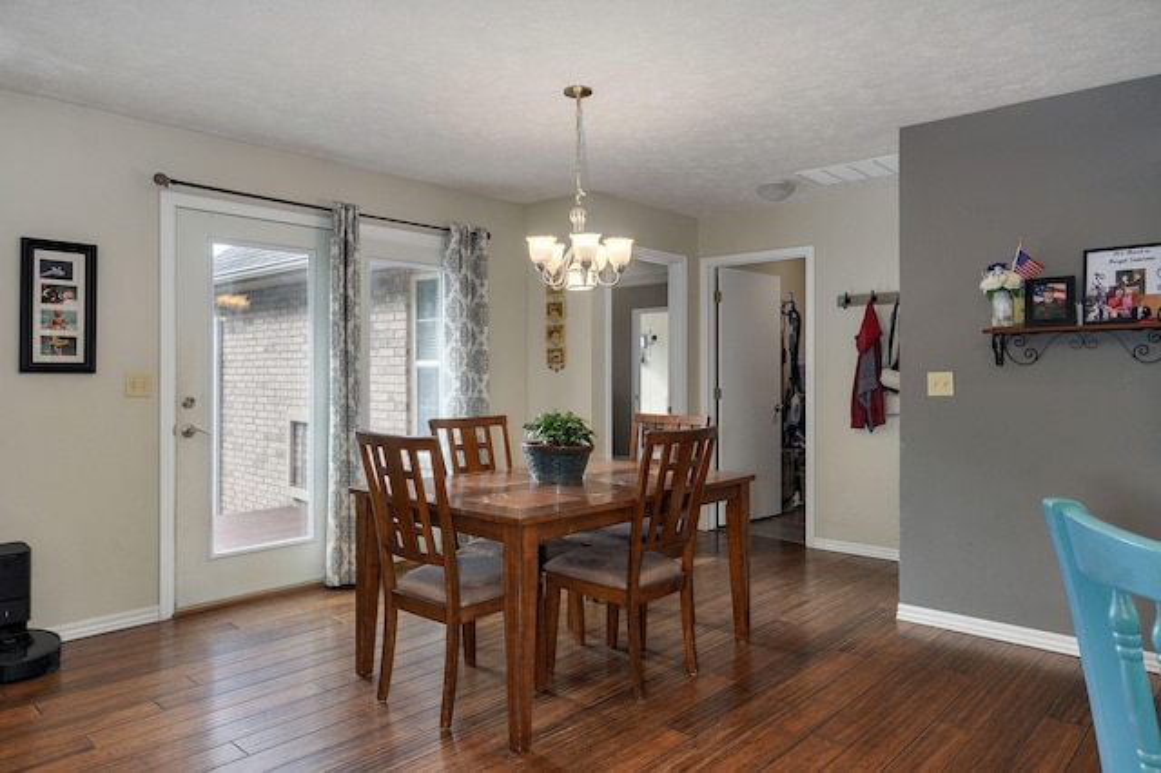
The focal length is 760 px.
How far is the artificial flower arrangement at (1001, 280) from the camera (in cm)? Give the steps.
Endpoints: (979, 282), (1023, 282)
Real size ≈ 19.4 cm
Size in pixels = 1023 - 979 = 44 px
Distance = focal length × real size / size in pixels = 760 × 19.4 / 44 = 335.1 cm
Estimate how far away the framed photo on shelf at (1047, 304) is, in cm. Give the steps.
Endpoints: (1024, 301), (1076, 301)
Real size ≈ 22.2 cm
Size in pixels = 1076 - 1024 = 52 px
Distance = focal length × real size / size in pixels = 760 × 22.2 / 52 = 324.5 cm
